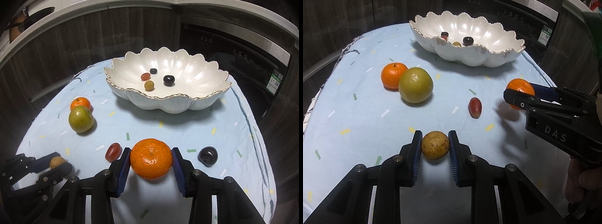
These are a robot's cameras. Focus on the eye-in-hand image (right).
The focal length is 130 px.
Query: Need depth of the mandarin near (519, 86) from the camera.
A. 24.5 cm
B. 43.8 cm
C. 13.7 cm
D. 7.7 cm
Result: C
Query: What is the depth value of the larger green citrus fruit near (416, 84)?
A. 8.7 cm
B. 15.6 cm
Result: B
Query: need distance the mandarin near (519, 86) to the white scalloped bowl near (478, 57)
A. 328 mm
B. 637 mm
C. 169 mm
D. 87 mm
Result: D
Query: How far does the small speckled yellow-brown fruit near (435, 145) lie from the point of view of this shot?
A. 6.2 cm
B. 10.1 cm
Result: B
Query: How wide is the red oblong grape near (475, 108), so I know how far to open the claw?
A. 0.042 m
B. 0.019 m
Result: B
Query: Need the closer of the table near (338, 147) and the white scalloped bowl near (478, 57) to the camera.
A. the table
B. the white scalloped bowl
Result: A
